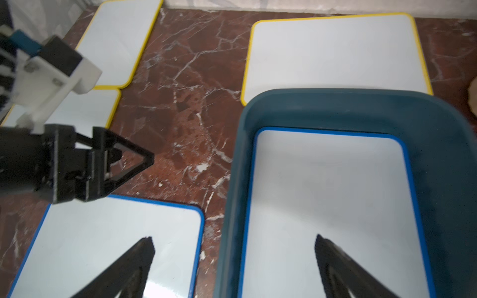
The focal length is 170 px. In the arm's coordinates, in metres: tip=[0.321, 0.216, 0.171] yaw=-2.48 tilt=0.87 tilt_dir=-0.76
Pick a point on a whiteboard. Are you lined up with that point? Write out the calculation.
Whiteboard: pixel (331, 193)
Going straight down, the gripper lands at: (251, 233)
Gap right in the image: about 0.108 m
Gap up in the image: about 0.048 m
Image right, in the arm's axes = (cos(yaw), sin(yaw)) = (cos(-2.48), sin(-2.48)) = (-0.789, -0.614)
Image up, in the arm's axes = (-sin(yaw), cos(yaw)) = (0.614, -0.789)
Move = gap right * image right + gap up * image up = 0.108 * (-0.789, -0.614) + 0.048 * (0.614, -0.789) = (-0.056, -0.104) m
Goal = tip + move = (0.321, 0.216) + (-0.056, -0.104) = (0.265, 0.112) m
Distance to move = sqrt((-0.056)^2 + (-0.104)^2) = 0.118 m
Lined up (within 0.02 m)? 0.118 >= 0.02, so no
